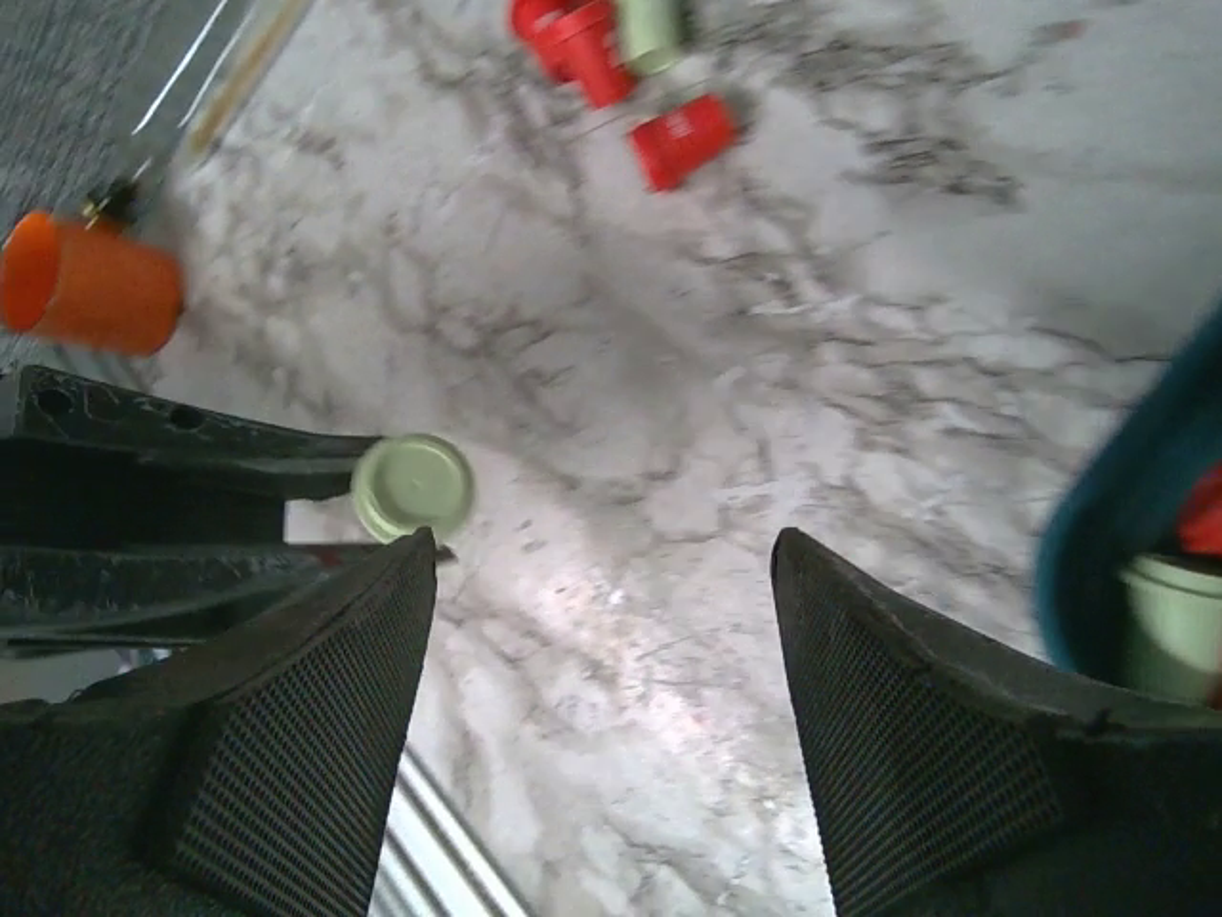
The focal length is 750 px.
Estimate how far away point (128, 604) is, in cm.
20.2
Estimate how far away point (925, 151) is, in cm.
30.6
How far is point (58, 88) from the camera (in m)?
0.549
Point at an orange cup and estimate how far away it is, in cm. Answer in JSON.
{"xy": [83, 285], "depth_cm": 49.5}
